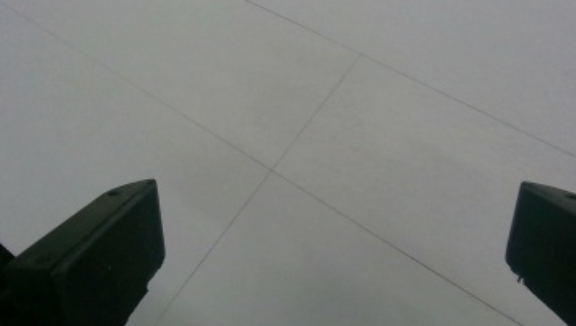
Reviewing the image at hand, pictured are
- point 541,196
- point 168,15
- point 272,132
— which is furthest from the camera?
point 168,15

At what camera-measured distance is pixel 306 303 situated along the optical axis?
16.1 cm

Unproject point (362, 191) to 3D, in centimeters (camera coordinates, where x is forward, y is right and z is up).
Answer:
(18.2, 3.8, -1.5)

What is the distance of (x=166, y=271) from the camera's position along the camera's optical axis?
173mm

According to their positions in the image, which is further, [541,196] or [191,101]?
[191,101]

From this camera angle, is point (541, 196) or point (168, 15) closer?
point (541, 196)

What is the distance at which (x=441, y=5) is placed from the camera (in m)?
0.230

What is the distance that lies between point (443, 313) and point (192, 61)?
0.652ft

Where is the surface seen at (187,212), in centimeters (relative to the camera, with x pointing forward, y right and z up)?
(18.5, -5.2, -2.6)

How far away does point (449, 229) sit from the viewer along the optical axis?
0.558 ft

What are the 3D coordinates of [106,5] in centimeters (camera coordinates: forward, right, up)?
(25.3, -12.6, 10.9)

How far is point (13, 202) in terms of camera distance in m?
0.195

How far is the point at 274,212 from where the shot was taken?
0.594ft

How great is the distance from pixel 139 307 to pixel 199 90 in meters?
0.124

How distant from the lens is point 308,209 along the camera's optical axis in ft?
0.592

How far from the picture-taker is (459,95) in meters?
0.201

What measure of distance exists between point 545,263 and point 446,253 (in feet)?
0.306

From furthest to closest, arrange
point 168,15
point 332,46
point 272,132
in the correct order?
point 168,15 > point 332,46 > point 272,132

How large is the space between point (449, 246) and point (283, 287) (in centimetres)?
8.2

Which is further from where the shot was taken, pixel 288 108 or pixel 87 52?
pixel 87 52

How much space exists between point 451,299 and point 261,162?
0.115 meters

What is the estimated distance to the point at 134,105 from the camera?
21.6 centimetres

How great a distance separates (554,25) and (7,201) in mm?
337
